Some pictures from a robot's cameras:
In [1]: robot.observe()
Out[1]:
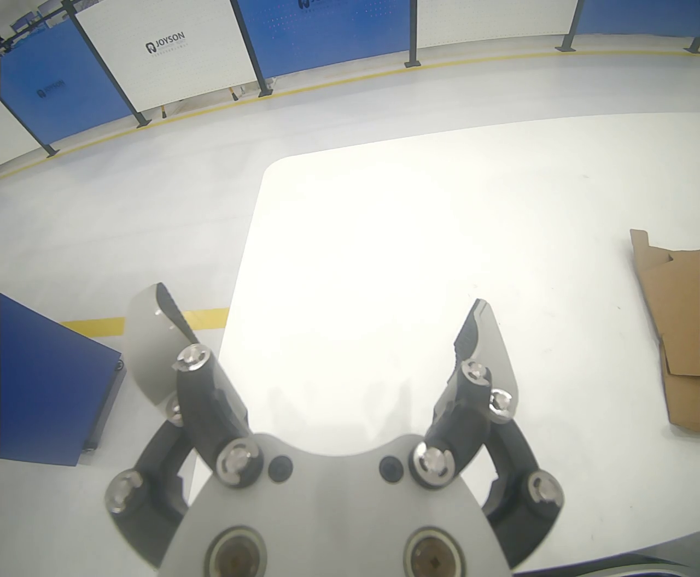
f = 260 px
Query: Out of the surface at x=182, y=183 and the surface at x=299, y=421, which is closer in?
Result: I'd say the surface at x=299, y=421.
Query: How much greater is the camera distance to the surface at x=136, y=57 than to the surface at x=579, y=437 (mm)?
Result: The surface at x=136, y=57 sits 2052 millimetres further back.
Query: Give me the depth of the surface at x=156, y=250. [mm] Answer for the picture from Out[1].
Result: Close to 1508 millimetres.
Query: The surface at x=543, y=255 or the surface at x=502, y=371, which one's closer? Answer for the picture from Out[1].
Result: It looks like the surface at x=502, y=371 is nearer.
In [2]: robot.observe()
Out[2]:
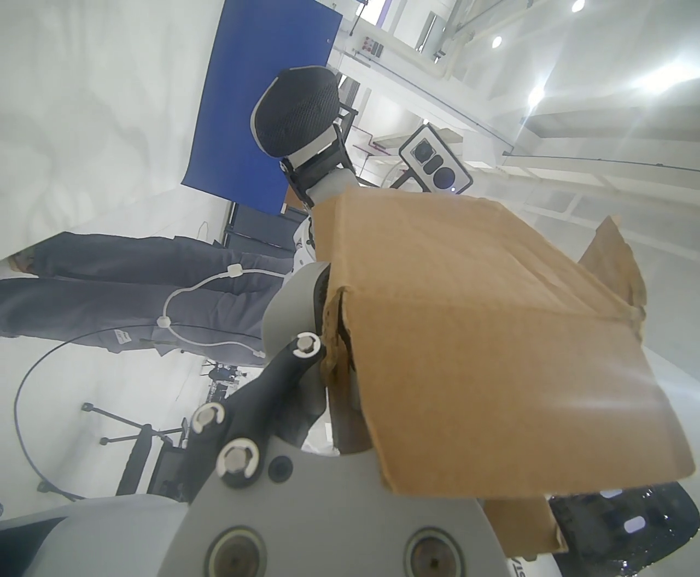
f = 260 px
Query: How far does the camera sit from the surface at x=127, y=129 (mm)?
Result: Maybe 254 millimetres.
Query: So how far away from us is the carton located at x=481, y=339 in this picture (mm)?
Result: That's 73 millimetres.
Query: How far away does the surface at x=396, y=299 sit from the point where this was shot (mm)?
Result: Somewhere near 78 millimetres.
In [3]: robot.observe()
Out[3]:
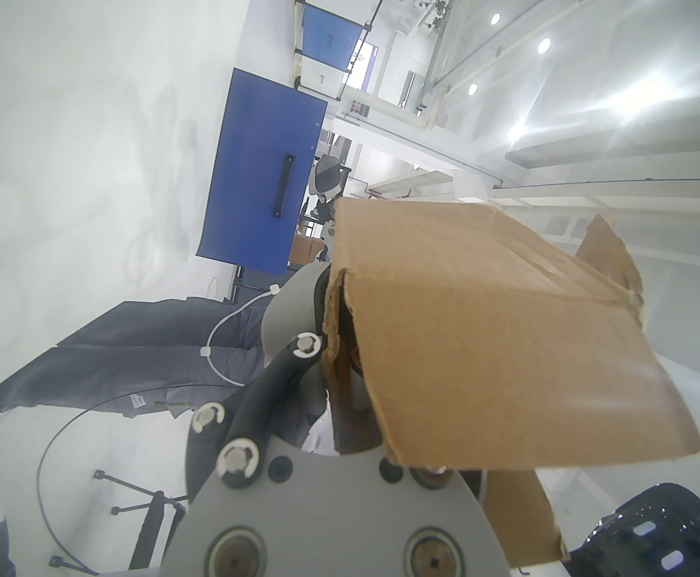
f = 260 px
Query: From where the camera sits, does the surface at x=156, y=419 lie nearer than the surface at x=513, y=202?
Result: Yep.
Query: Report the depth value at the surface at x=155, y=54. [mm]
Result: That's 229 millimetres.
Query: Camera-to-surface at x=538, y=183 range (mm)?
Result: It's roughly 4858 millimetres from the lens.
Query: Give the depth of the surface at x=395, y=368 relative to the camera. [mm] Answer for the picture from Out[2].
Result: 68 millimetres.
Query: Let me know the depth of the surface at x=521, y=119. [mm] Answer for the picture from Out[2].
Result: 4595 millimetres from the camera.
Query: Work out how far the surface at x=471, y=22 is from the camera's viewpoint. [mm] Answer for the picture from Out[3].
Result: It's about 4351 millimetres away.
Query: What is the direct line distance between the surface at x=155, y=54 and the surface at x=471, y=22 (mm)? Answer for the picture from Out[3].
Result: Somewhere around 6702 millimetres.
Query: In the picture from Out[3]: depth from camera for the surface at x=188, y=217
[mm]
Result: That's 419 millimetres.
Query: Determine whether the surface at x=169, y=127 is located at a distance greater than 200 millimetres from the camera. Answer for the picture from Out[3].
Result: Yep.
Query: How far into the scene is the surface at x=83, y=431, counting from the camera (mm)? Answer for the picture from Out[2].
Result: I'd estimate 1497 millimetres.
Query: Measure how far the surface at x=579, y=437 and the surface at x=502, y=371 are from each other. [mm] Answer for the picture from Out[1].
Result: Around 208 millimetres, point to point.
